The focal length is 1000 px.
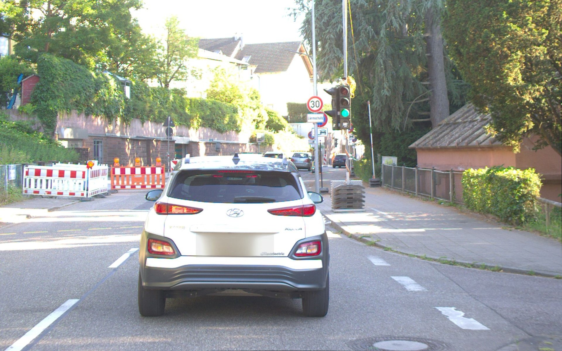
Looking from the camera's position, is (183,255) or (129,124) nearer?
(183,255)

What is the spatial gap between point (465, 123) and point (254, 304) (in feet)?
83.7

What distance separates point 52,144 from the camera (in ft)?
147

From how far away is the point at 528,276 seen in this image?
559 inches

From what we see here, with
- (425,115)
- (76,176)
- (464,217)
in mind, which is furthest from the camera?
(425,115)

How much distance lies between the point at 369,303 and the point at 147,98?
57.8 m

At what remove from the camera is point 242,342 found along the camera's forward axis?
337 inches

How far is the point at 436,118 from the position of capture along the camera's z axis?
40.7 m

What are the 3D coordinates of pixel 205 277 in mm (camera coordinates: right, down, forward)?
(-631, 897, 8596)

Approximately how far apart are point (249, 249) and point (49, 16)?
50917 millimetres

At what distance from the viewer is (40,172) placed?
3410 centimetres

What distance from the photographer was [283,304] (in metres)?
9.13

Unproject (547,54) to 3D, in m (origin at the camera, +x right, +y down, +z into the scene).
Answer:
(5.27, -2.29, 19.71)

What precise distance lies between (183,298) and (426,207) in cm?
1810

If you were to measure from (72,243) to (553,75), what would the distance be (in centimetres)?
1002

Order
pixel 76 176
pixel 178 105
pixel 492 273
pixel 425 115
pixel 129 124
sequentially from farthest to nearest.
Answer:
1. pixel 178 105
2. pixel 129 124
3. pixel 425 115
4. pixel 76 176
5. pixel 492 273

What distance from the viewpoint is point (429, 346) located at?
8411 millimetres

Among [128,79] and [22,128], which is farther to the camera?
[128,79]

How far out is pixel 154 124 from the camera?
68312 mm

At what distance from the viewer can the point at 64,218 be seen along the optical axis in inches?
976

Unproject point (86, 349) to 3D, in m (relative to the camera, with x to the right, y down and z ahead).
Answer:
(-1.58, 1.45, 8.21)

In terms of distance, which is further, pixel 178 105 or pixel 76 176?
pixel 178 105

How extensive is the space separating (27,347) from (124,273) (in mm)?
4866
